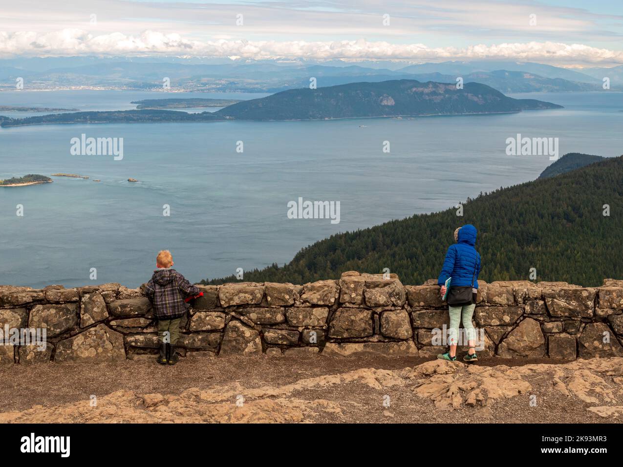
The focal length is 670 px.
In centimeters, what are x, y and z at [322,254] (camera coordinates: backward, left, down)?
(-6568, -106, 204)

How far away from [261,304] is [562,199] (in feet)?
210

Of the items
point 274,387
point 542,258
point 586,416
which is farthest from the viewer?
point 542,258

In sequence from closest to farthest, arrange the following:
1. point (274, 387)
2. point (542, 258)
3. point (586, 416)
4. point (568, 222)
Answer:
1. point (586, 416)
2. point (274, 387)
3. point (542, 258)
4. point (568, 222)

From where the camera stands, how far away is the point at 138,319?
29.3ft

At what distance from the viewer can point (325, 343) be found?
907cm

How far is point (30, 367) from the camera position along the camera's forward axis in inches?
341

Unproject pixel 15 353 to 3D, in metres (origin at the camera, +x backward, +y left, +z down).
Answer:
(-8.80, 3.89, 1.58)

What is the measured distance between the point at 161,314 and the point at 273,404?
2505 mm

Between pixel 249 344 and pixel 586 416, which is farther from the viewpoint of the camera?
pixel 249 344

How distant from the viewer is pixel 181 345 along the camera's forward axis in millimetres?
8959

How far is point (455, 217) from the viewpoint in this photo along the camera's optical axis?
66.4 m

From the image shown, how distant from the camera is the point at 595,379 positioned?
7.32 metres

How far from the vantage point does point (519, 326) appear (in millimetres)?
8983

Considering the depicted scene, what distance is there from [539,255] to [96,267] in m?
48.3

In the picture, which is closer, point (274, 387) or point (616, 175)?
point (274, 387)

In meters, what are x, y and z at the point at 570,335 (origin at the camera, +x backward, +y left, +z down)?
(-8.96, -3.47, 1.37)

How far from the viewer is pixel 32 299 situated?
8903 mm

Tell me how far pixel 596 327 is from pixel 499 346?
1309 millimetres

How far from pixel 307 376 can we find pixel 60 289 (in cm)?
359

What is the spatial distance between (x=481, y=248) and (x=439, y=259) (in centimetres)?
479

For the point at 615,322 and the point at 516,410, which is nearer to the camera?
the point at 516,410

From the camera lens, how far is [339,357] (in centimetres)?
897
